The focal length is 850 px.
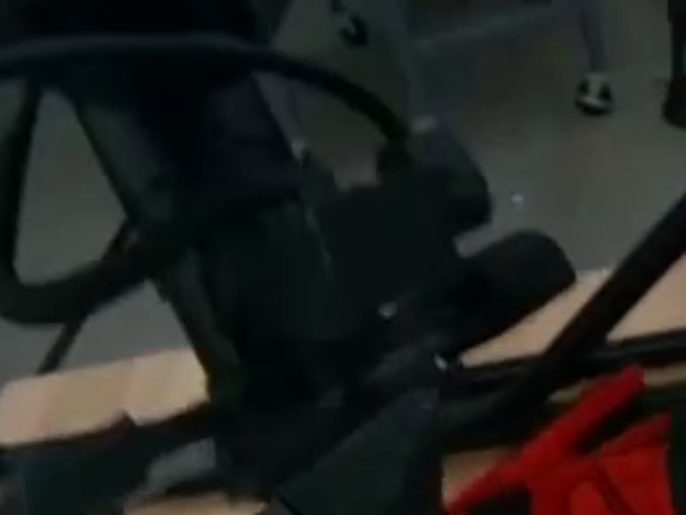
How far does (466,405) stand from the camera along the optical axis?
63.8cm

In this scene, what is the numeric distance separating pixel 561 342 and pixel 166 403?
38.6 cm

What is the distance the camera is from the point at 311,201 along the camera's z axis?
0.233 meters

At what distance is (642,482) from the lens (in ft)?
1.605

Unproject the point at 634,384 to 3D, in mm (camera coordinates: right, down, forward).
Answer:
(199, 87, 558)

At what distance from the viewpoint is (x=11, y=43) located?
21.8 centimetres

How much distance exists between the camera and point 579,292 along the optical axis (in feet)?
2.379

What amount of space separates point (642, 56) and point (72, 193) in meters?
2.137

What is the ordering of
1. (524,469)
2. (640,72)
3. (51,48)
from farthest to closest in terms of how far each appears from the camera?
(640,72), (524,469), (51,48)

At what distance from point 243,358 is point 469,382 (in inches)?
17.62

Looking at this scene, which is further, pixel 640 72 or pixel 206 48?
pixel 640 72

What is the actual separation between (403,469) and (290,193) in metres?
0.157

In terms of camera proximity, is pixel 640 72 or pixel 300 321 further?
pixel 640 72

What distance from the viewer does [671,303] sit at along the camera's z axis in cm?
66.5

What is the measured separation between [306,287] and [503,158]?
95.15 inches

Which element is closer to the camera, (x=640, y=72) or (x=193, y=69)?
(x=193, y=69)

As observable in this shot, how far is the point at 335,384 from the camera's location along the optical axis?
0.764 feet

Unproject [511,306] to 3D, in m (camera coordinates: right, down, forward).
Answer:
(0.051, 0.015, 0.255)

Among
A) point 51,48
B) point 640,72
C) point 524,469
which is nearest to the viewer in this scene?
point 51,48

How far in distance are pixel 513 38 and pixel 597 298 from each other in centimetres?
286.8

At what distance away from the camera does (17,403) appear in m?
0.882

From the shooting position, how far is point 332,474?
0.257 ft

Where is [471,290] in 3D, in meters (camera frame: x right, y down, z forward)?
(0.039, 0.010, 0.254)
